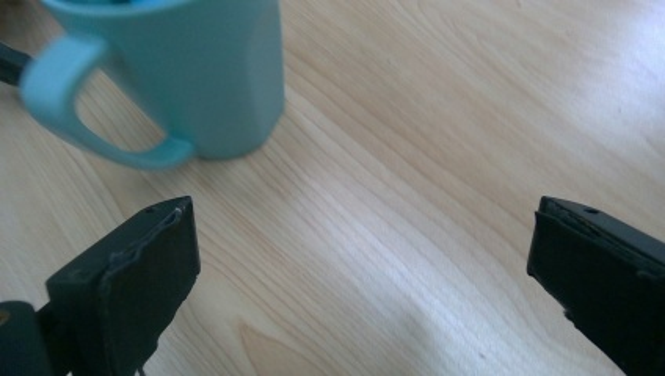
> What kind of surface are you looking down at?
It is a light wood-grain surface, like a tabletop.
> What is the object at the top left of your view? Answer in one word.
Mug
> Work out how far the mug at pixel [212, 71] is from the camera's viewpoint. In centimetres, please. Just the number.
13.3
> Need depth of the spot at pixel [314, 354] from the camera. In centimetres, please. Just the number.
15.0
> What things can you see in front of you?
I can see a teal mug on a light wood-grain surface, part of a dark object at the left edge, and my two black gripper fingers.
